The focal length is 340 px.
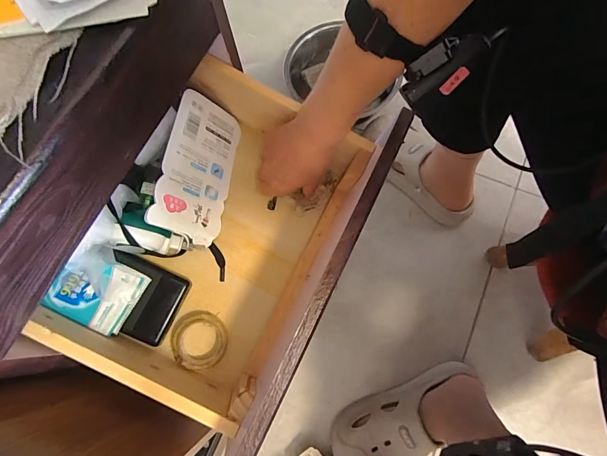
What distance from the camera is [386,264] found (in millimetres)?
612

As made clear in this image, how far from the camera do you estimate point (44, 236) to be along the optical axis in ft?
0.80

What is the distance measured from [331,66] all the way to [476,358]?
20.09 inches

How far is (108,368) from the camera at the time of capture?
293mm

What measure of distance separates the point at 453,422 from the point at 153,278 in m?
0.42

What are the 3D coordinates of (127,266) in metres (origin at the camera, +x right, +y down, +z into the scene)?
(-0.195, 0.042, 0.373)

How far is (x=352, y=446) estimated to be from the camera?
1.570 feet

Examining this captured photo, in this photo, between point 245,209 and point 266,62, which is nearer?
point 245,209

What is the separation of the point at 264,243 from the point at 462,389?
35.3cm

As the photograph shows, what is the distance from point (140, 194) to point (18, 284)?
157 millimetres

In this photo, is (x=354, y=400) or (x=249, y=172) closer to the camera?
(x=249, y=172)

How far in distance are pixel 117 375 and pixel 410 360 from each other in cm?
44.0

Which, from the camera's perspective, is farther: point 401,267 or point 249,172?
point 401,267

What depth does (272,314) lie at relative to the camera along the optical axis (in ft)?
1.32

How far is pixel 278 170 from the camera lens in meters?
0.37

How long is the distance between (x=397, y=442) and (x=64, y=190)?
0.50 meters

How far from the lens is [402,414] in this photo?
47.8cm

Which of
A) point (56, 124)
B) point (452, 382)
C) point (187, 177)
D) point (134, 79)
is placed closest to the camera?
point (56, 124)

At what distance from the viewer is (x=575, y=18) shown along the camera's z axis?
0.31 meters

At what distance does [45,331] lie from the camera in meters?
0.29

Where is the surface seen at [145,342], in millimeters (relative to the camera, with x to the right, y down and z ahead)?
(-174, 127, 372)

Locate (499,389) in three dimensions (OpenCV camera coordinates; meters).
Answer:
(0.314, 0.258, 0.540)

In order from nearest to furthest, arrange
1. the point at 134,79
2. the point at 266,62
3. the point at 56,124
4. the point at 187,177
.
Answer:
the point at 56,124, the point at 134,79, the point at 187,177, the point at 266,62
